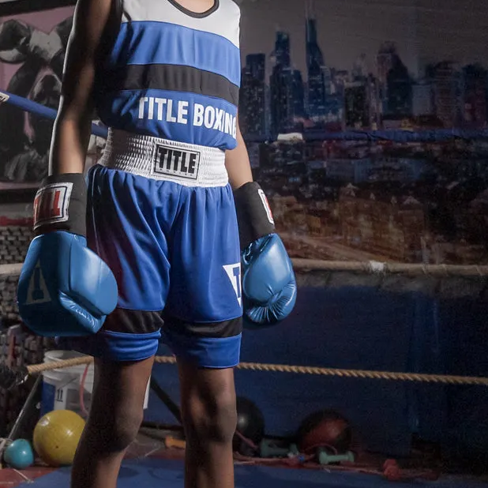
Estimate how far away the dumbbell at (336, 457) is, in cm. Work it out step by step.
Edge pixels: (317, 457), (354, 457)
Physical size ~ 15.4 cm
Apparent size = 354 - 317 = 37 px
Focal length ~ 730 px
Depth = focal length * physical size / apparent size = 730 * 15.4 / 37 = 303.8 cm
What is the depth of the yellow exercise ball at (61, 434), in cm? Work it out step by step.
Edge pixels: (58, 409), (58, 467)
Physical size ~ 23.5 cm
Apparent size = 467 - 409 = 58 px
Depth = focal length * physical size / apparent size = 730 * 23.5 / 58 = 295.8 cm
